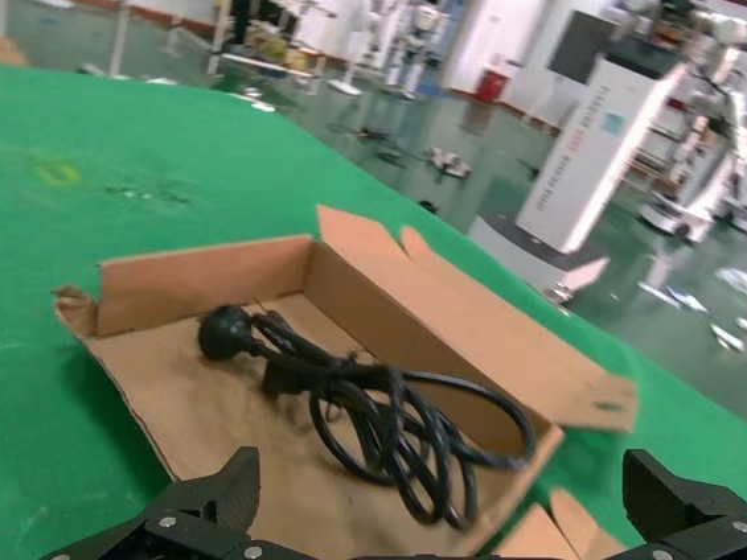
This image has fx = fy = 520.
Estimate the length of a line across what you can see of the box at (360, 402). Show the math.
Physical span ≈ 26.0 cm
Edge pixels: (150, 255), (514, 510)
Span in pixels = √((514 - 150)² + (510 - 255)²) = 444 px
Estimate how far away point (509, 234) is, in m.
2.386
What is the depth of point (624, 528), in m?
0.352
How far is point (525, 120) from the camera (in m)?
6.183
